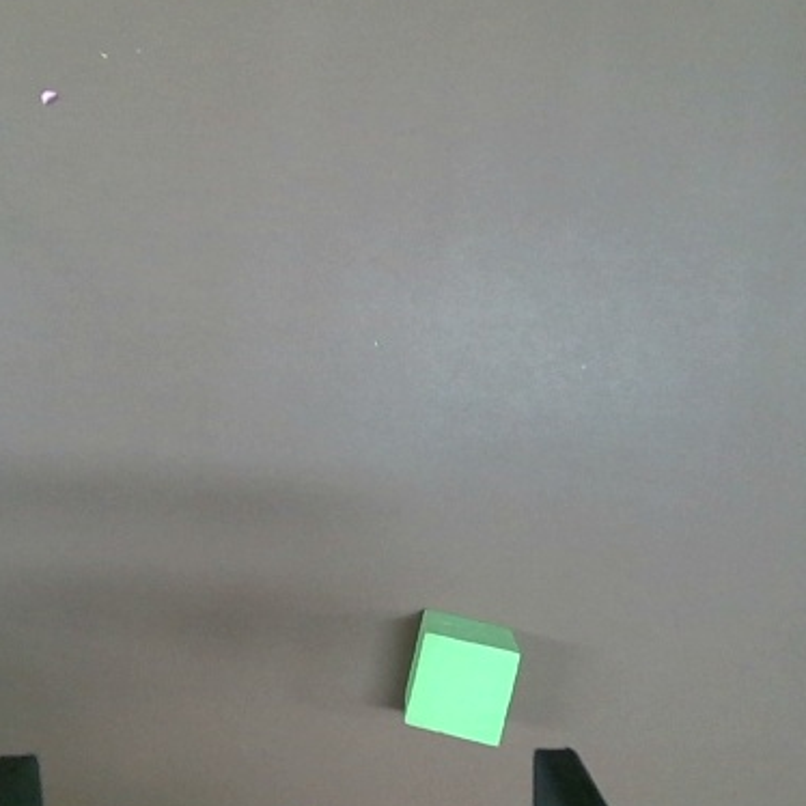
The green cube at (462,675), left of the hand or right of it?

right

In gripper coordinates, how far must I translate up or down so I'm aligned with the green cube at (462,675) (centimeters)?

down: 11.2

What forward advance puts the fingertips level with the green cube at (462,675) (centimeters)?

33.3

